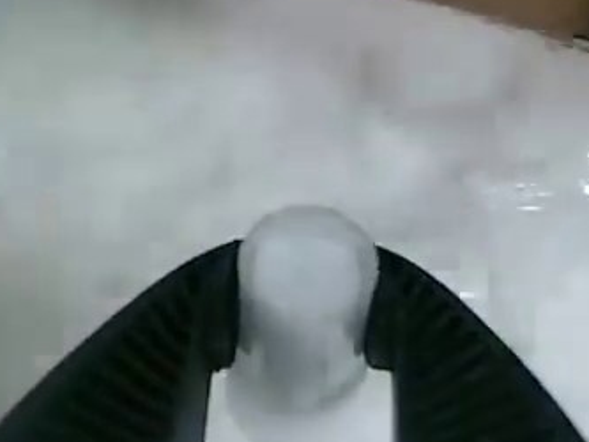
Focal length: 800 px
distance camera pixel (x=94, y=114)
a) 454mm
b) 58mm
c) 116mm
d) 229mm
d) 229mm

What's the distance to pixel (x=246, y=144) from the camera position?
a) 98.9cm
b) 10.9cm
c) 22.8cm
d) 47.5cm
c) 22.8cm

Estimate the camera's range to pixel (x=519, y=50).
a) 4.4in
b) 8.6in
b) 8.6in

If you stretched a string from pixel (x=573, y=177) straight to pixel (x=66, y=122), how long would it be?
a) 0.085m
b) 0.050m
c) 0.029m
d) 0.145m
d) 0.145m

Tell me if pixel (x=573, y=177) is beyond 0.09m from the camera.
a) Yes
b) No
a) Yes

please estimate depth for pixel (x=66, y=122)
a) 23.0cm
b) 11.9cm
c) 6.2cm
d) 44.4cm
a) 23.0cm

